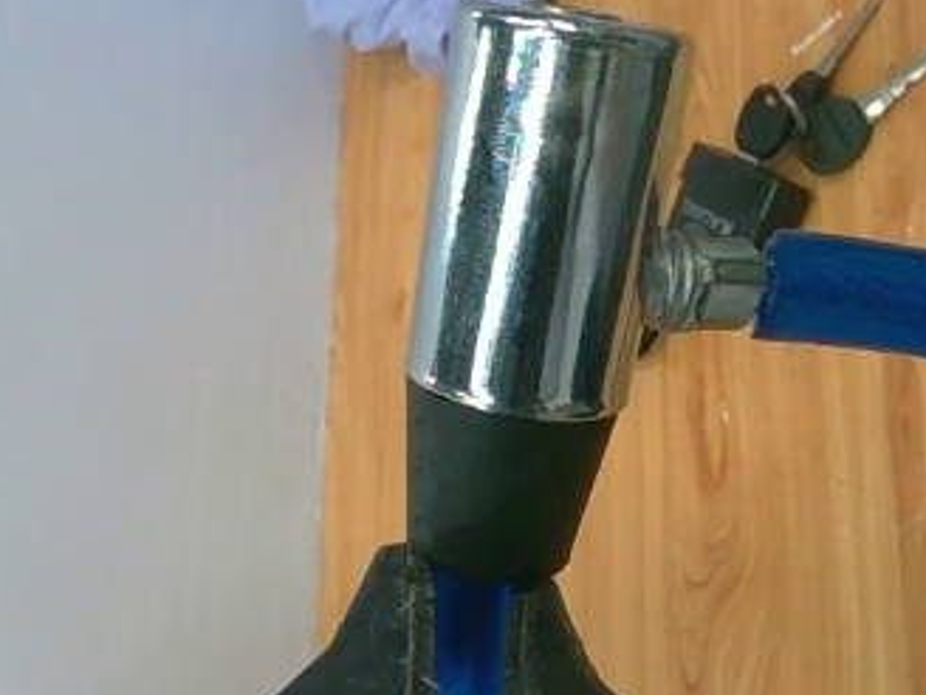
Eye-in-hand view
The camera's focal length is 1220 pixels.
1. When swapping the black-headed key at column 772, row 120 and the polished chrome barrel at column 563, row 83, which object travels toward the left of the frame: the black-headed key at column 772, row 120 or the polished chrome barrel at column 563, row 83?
the black-headed key
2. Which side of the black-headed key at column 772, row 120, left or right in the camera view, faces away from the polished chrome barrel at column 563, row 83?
right
